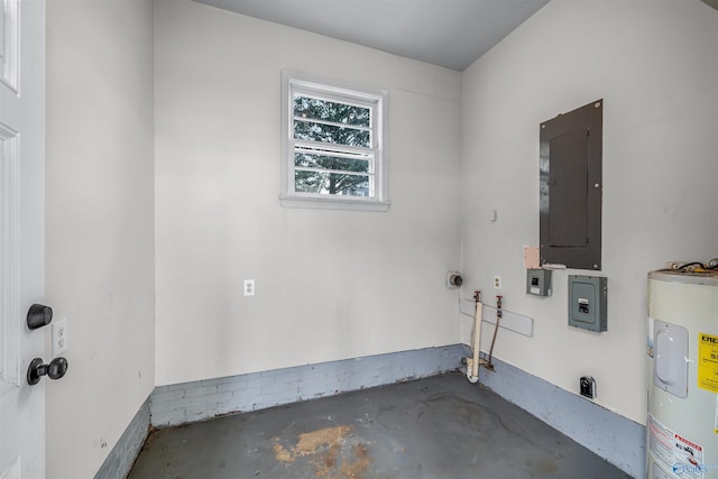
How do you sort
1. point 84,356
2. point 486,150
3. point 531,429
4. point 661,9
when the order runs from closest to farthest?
point 84,356 → point 661,9 → point 531,429 → point 486,150

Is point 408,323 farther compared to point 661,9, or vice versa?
point 408,323

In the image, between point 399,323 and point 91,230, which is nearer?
point 91,230

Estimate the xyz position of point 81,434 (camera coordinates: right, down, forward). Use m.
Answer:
(-1.14, 0.80, 1.21)

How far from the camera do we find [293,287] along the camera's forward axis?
2.34 metres

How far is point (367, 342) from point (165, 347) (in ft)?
4.94

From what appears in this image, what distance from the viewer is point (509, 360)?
7.81ft

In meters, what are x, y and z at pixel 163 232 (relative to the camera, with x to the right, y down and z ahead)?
(-1.34, -0.05, 2.03)

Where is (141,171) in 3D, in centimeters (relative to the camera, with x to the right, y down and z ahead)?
(-134, -42, 182)

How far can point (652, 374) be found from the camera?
4.36 feet

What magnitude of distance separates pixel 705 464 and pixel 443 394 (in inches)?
61.3

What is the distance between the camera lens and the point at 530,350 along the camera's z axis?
7.27 feet

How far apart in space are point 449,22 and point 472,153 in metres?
1.06

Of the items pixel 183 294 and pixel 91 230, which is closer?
pixel 91 230

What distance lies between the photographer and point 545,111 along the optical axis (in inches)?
83.6

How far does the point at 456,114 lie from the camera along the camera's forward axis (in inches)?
115

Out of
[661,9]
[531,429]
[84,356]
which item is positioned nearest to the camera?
[84,356]

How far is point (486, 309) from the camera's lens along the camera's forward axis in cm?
260

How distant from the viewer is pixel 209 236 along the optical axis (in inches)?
83.7

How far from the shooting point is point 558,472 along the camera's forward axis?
1638 mm

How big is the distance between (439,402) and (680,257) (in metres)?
1.77

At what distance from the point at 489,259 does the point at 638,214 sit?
1.09 metres

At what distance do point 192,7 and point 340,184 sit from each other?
1.62 metres
